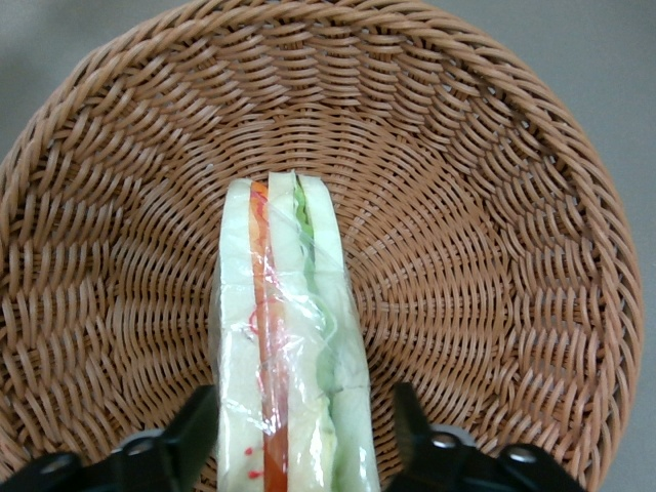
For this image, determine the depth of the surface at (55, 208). About 18.5 cm
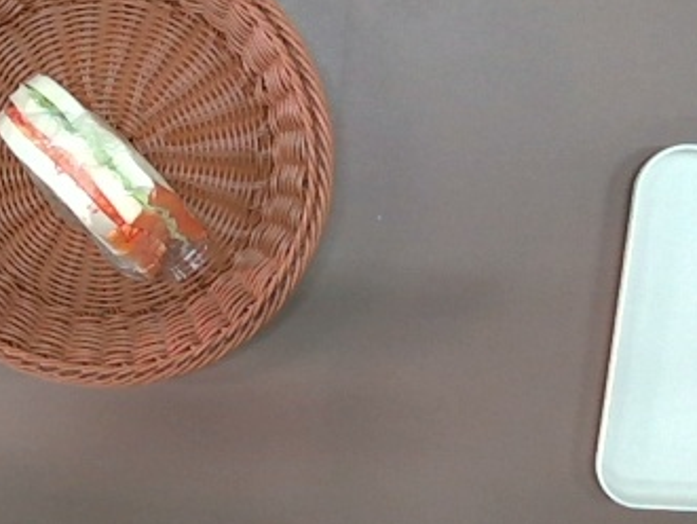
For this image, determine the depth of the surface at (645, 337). About 61.0 cm
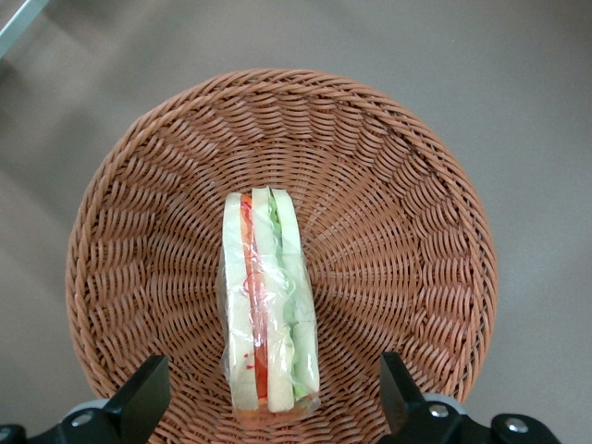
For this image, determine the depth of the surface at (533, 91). About 28.9 cm
